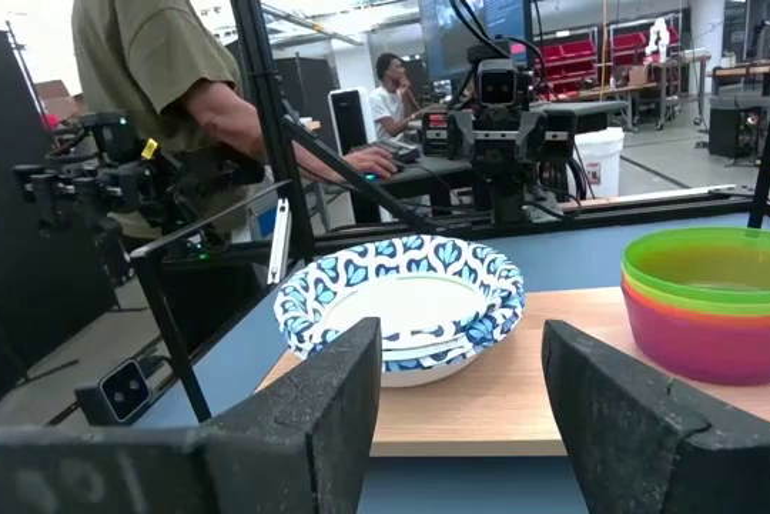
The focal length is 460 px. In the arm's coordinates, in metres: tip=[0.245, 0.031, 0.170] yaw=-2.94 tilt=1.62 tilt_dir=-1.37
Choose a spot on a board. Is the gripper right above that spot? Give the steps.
Board: pixel (494, 393)
Going straight down, the gripper lands: below the image
Error right in the image: about 0.020 m
Error up in the image: about 0.165 m
Image right, in the arm's axes = (cos(yaw), sin(yaw)) = (cos(-2.94), sin(-2.94)) = (-0.980, -0.200)
Image up, in the arm's axes = (-sin(yaw), cos(yaw)) = (0.200, -0.980)
Move = error right * image right + error up * image up = 0.020 * (-0.980, -0.200) + 0.165 * (0.200, -0.980) = (0.013, -0.166) m
Target = tip + move = (0.245, 0.031) + (0.013, -0.166) = (0.258, -0.135) m
Distance to move = sqrt(0.013^2 + (-0.166)^2) = 0.167 m
Lined up (within 0.02 m)? 0.167 >= 0.02, so no
